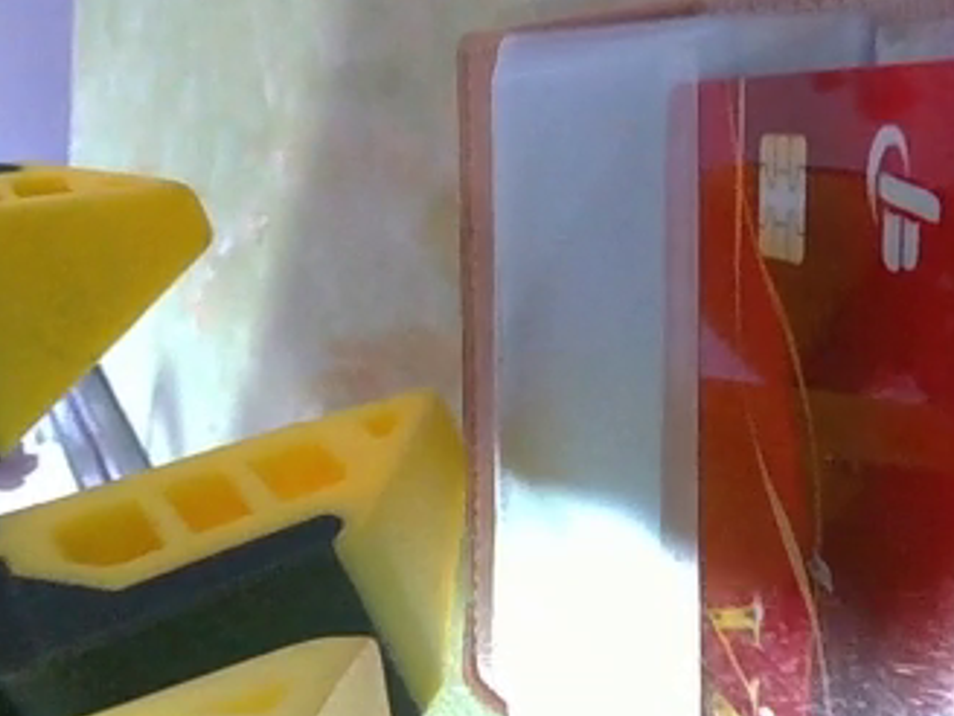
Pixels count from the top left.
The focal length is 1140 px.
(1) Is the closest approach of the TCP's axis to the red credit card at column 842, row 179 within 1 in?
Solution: no
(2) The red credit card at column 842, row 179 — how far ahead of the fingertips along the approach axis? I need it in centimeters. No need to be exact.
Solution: 1 cm
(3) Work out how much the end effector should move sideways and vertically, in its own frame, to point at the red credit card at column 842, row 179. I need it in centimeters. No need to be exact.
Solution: right 1 cm, then up 4 cm
